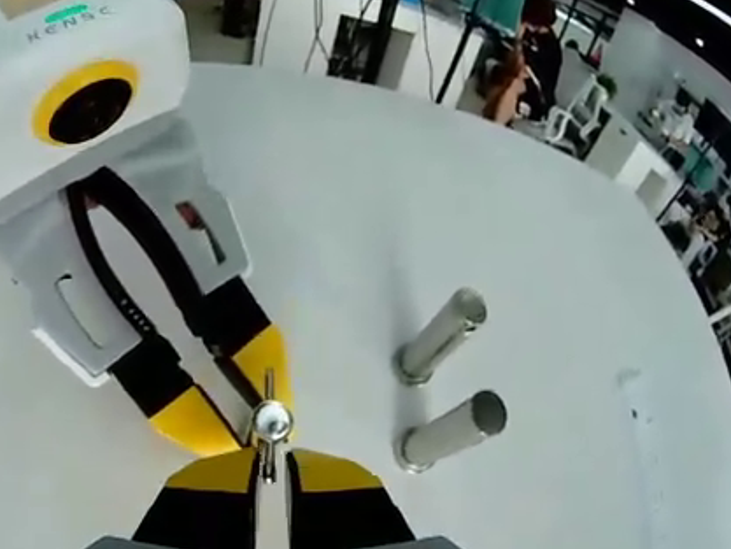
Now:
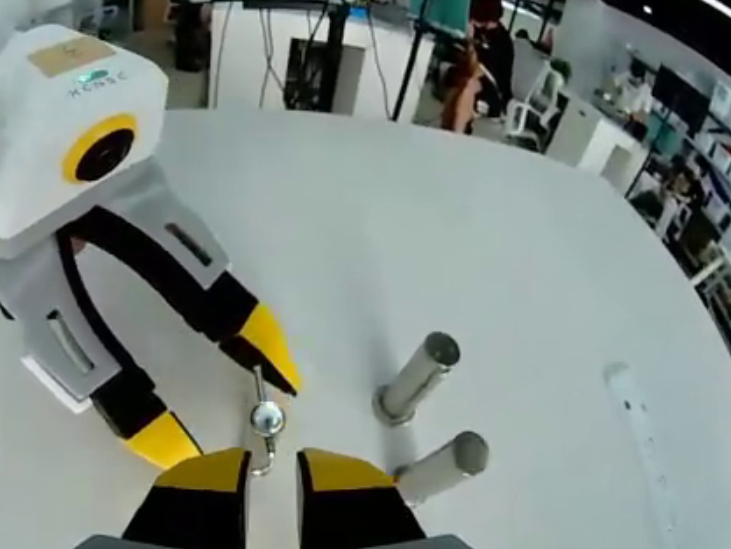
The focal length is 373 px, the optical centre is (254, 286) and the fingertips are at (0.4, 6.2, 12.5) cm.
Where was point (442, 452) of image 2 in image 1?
[457, 411]
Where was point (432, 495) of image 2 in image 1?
[441, 458]
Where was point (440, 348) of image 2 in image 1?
[468, 305]
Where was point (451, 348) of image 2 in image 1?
[478, 306]
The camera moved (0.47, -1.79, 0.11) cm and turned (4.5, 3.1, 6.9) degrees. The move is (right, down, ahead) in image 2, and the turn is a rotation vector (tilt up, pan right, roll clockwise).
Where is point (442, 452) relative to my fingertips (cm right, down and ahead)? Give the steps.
Same point in image 1: (457, 411)
Lens distortion: too large to triangulate
Estimated depth ≈ 12.6 cm
Right of the camera ≈ 7.6 cm
Down from the camera ≈ 6.7 cm
From the fingertips = (right, down, depth) - fingertips = (7.6, 6.7, 12.6) - (0.4, 6.2, 12.5) = (7.2, 0.5, 0.1) cm
Would closing now pinch that exact spot? no
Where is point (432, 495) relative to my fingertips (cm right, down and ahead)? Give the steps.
Same point in image 1: (441, 458)
Lens distortion: too large to triangulate
Estimated depth ≈ 13.9 cm
Right of the camera ≈ 8.3 cm
Down from the camera ≈ 9.7 cm
From the fingertips = (right, down, depth) - fingertips = (8.3, 9.7, 13.9) - (0.4, 6.2, 12.5) = (7.9, 3.5, 1.4) cm
Would closing now pinch that exact spot? no
